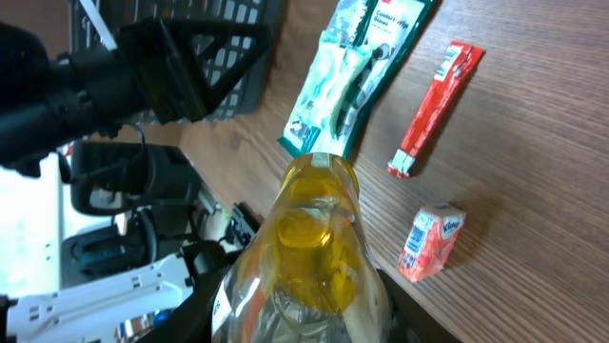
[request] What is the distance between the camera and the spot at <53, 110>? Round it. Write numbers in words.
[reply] twenty-one centimetres
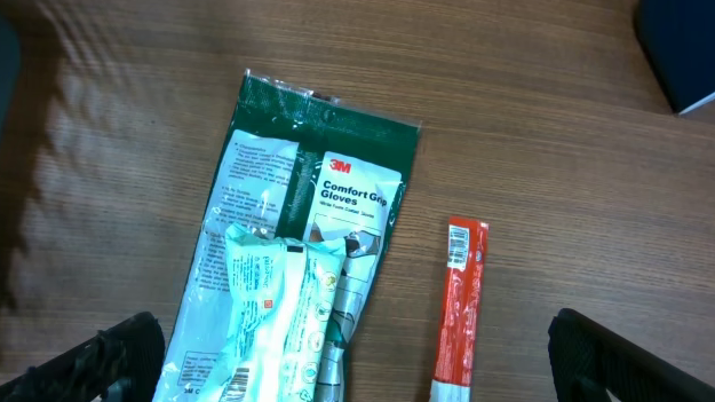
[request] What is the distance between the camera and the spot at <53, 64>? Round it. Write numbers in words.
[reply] twenty-seven centimetres
